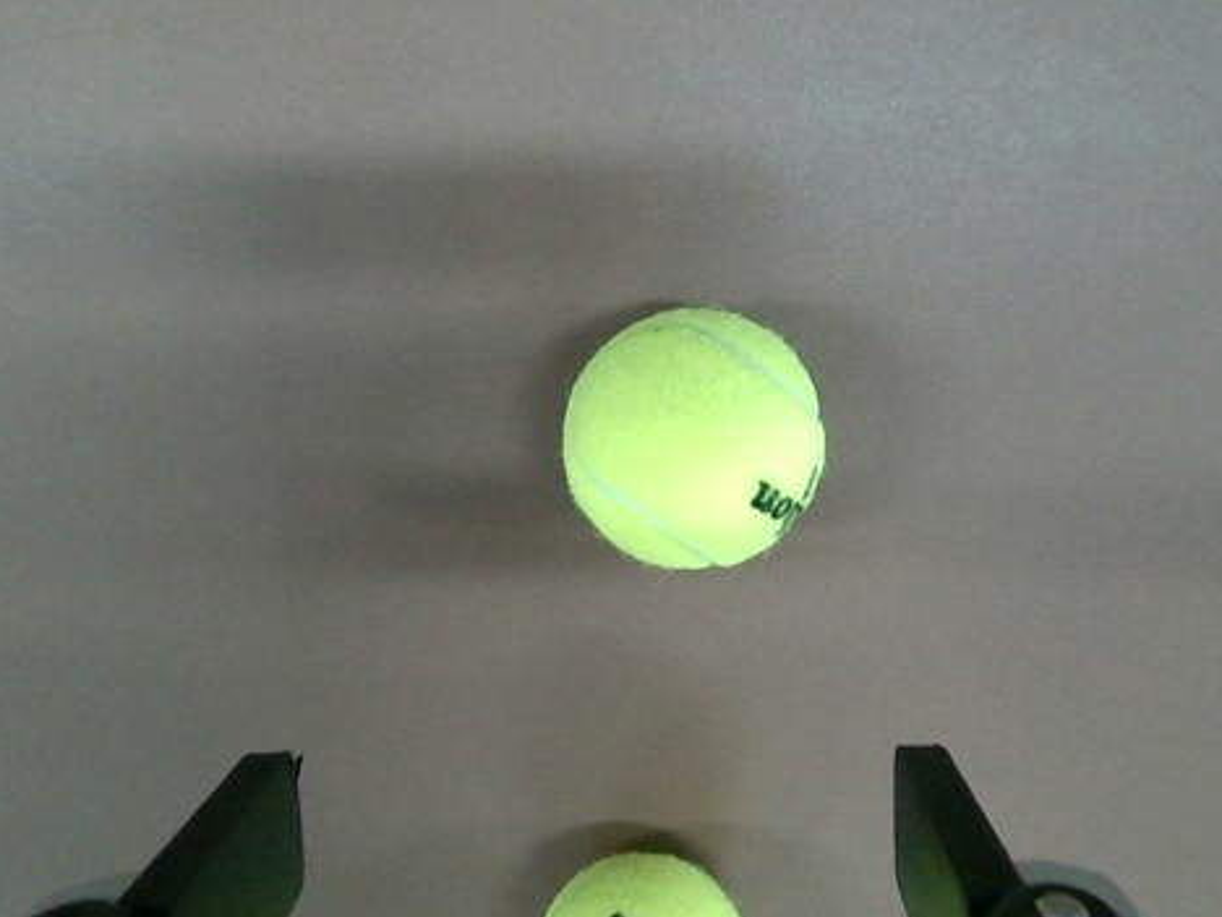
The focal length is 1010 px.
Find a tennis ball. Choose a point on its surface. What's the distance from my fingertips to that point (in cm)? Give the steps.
Where the fingertips would meet: pixel (597, 766), depth ≈ 16.4 cm
Tennis ball: pixel (695, 440), depth ≈ 24.3 cm
Forward = object depth - fingertip depth = 24.3 - 16.4 = 7.9 cm
Right of the fingertips ≈ 1.8 cm
Down from the fingertips ≈ -5.0 cm
Straight-line distance = sqrt(forward^2 + right^2 + down^2) = sqrt(7.9^2 + 1.8^2 + (-5.0)^2) = 9.5 cm
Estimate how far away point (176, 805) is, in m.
0.331
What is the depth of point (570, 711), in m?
0.318
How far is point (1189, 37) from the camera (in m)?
0.268
